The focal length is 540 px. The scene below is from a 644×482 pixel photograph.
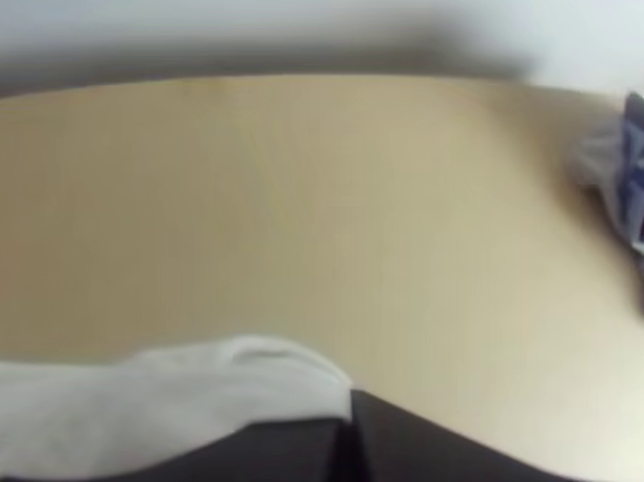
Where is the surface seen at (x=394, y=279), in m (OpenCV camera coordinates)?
(0.056, 0.029, 0.405)

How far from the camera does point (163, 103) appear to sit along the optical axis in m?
0.414

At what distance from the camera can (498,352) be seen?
1.327ft

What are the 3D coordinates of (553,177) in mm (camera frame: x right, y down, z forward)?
(244, -69, 528)

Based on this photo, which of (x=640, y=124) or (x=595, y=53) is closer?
(x=640, y=124)

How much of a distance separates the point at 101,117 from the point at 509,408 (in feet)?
1.288

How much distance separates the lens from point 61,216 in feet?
1.126

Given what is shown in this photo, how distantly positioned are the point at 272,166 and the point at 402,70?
36.2 cm

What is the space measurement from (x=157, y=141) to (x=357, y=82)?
0.202 metres

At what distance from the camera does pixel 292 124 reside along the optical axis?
444 mm

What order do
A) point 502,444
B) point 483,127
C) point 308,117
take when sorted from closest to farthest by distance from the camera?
point 502,444
point 308,117
point 483,127

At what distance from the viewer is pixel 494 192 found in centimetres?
48.6

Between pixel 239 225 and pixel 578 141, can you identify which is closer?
pixel 239 225

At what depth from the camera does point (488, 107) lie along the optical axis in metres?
0.544

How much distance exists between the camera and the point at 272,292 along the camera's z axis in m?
0.368

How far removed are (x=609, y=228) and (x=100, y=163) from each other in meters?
0.503

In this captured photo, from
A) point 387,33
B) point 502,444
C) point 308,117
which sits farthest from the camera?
point 387,33

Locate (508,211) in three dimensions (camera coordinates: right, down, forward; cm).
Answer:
(17.4, -2.9, 48.0)

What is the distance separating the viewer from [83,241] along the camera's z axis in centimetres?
34.1

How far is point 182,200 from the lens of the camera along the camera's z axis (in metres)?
0.379

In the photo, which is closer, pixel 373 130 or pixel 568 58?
pixel 373 130

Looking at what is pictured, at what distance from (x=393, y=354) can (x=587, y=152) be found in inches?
12.75

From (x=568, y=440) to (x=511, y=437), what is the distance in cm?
6.2
